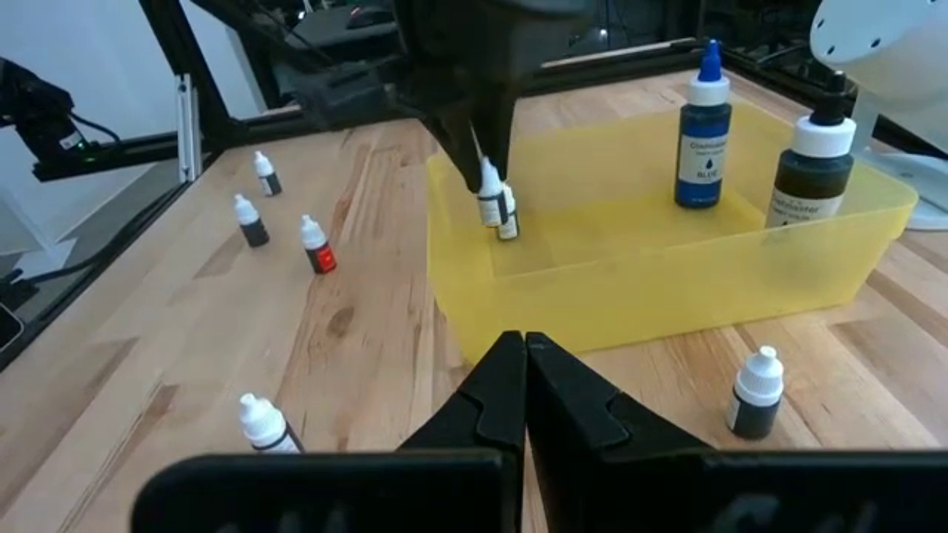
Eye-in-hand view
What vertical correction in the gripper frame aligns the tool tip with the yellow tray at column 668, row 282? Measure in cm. down: 3.9 centimetres
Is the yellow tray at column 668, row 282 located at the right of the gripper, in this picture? yes
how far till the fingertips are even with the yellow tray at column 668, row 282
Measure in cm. roughly 13.5 centimetres
